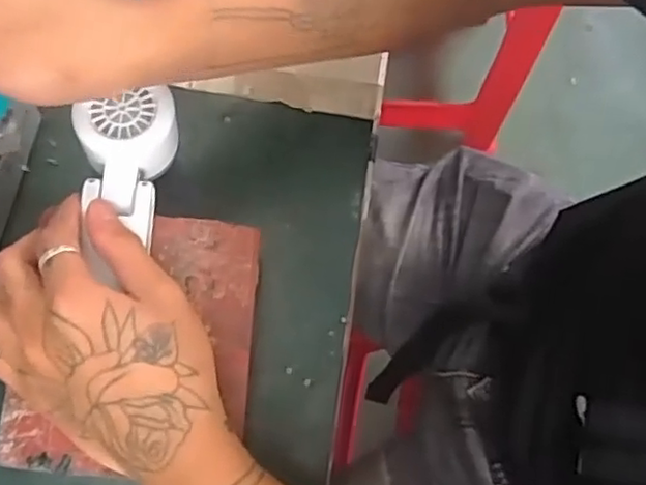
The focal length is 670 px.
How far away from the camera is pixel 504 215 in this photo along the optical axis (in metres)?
0.609

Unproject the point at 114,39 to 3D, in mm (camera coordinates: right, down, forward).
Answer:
(-91, -88, 278)

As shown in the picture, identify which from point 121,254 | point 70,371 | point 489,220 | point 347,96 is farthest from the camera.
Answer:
point 489,220

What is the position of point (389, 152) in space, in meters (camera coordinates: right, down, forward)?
(0.107, -0.160, 1.207)

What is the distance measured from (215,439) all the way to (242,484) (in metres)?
0.022

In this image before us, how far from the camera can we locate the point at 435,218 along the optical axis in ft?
2.040

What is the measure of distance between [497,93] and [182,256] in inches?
33.94

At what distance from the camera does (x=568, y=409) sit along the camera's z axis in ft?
1.416

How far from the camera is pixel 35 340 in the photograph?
0.300 metres

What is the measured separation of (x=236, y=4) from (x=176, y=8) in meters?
0.029

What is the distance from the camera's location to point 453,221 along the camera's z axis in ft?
2.030

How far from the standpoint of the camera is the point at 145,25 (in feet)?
0.953

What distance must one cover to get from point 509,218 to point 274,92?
0.835 ft

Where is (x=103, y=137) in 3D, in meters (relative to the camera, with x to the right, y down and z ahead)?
(-0.123, -0.059, 0.356)

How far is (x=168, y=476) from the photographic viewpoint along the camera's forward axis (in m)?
0.307

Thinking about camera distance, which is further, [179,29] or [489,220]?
[489,220]

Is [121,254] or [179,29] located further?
[121,254]

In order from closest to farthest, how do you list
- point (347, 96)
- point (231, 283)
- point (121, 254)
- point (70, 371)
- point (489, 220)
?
1. point (70, 371)
2. point (121, 254)
3. point (231, 283)
4. point (347, 96)
5. point (489, 220)

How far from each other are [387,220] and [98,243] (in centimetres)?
33.6

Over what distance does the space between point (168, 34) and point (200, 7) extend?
0.066ft

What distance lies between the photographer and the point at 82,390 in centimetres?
30.0

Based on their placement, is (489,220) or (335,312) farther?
(489,220)

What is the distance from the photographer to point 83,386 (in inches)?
11.77
